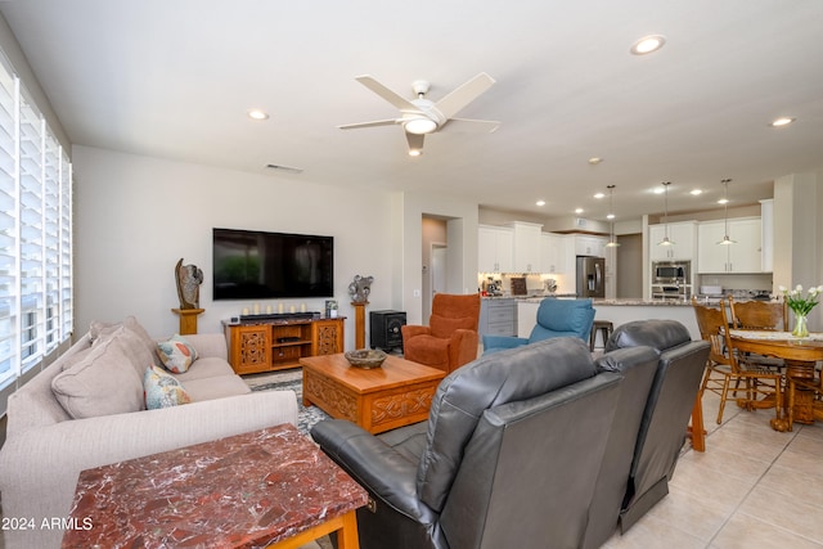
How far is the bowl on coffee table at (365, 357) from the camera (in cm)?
328.2
